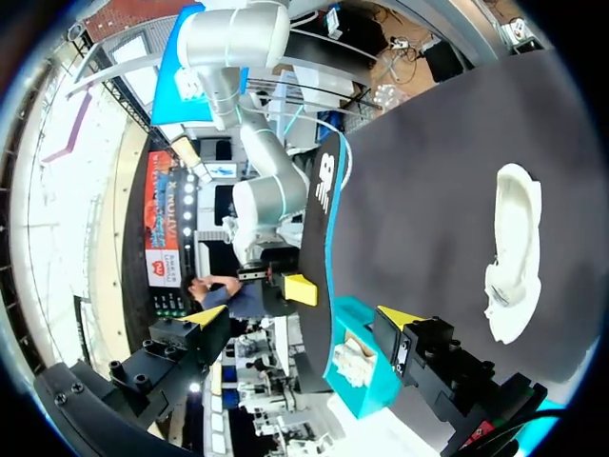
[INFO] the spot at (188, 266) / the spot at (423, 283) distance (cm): 651
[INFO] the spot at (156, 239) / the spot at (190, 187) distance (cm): 194
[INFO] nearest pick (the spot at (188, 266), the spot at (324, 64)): spot at (324, 64)
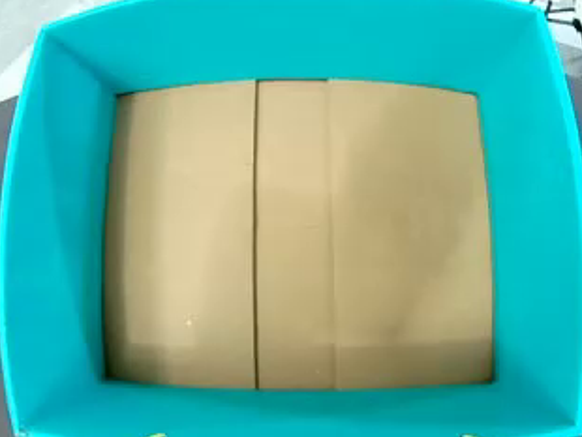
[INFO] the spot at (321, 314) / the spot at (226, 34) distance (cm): 24
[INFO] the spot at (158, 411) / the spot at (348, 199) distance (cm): 23
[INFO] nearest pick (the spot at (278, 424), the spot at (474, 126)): spot at (278, 424)
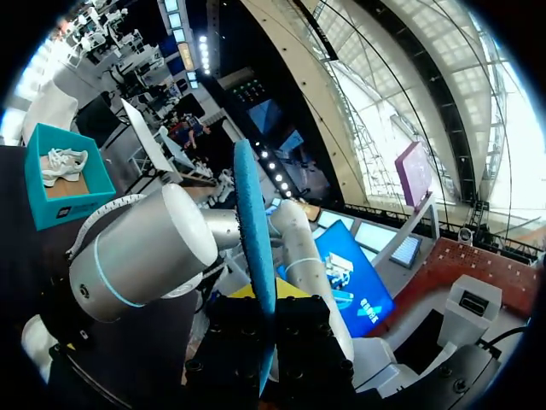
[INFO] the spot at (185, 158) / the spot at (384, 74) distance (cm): 550
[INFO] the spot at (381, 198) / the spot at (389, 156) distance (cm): 134
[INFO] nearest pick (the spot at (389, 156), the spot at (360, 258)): spot at (360, 258)
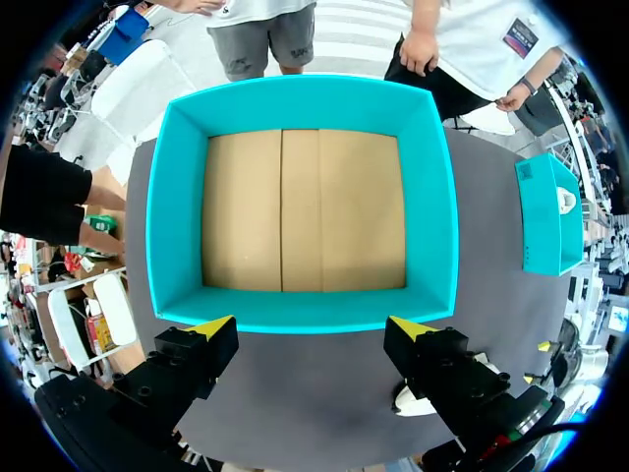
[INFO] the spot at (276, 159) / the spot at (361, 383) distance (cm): 45
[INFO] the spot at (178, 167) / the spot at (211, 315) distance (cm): 22
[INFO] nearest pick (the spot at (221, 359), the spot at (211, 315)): spot at (221, 359)
